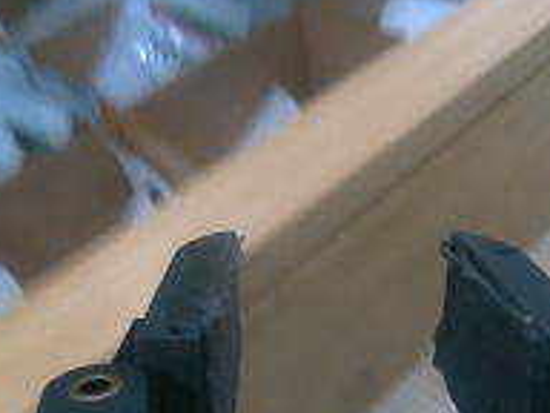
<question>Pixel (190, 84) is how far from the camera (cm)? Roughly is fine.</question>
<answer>18 centimeters</answer>
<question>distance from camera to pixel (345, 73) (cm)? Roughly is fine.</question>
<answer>20 centimeters</answer>
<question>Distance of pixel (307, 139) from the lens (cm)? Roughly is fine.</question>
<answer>13 centimeters</answer>
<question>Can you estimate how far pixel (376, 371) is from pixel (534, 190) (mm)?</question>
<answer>75 millimeters</answer>
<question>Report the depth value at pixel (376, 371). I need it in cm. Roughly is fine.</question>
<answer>17 centimeters</answer>
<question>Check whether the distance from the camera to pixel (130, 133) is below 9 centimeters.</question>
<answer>No</answer>
